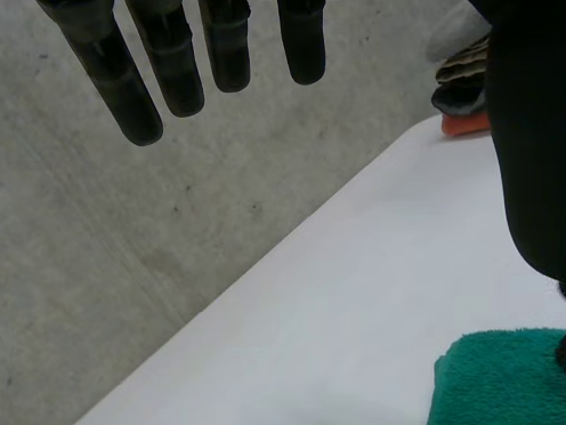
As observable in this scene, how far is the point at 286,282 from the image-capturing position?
0.598 m

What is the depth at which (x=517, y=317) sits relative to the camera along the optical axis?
0.990 feet

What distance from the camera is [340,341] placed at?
0.403m

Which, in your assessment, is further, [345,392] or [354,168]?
[354,168]

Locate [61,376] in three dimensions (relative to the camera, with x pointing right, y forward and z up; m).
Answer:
(-0.299, 0.613, -0.222)

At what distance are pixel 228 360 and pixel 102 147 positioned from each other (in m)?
0.365

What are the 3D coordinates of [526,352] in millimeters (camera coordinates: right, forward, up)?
(132, 232, -76)

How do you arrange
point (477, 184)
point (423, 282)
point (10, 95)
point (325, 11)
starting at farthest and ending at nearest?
point (325, 11)
point (10, 95)
point (477, 184)
point (423, 282)

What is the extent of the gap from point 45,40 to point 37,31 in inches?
0.56

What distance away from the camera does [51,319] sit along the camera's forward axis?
0.614 meters

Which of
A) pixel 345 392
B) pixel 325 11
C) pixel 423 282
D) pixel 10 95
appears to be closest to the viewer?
pixel 345 392

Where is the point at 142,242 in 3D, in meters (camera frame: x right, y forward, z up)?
(-0.209, 0.680, -0.045)

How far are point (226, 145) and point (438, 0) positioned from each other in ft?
2.239

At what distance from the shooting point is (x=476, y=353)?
247mm

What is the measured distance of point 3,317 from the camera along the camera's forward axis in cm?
58.8

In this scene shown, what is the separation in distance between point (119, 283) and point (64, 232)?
0.103 meters

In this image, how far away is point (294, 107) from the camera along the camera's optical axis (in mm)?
834

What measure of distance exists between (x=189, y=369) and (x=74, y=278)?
221mm

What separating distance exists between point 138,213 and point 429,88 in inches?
28.01

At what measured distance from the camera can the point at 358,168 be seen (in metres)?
0.899

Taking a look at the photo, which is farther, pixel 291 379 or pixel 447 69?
pixel 447 69

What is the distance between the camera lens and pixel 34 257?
61.0cm

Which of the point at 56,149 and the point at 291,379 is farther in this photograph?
the point at 56,149
